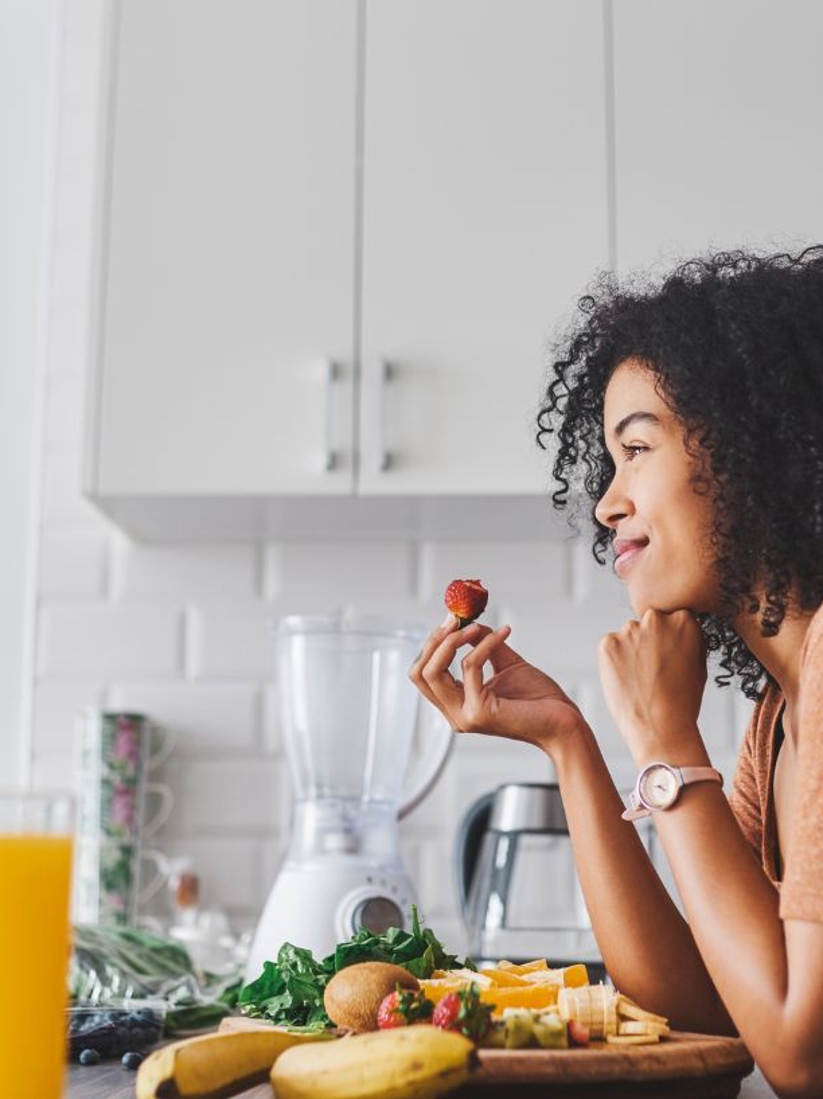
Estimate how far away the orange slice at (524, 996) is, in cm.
102.5
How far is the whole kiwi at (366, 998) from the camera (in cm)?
102.1
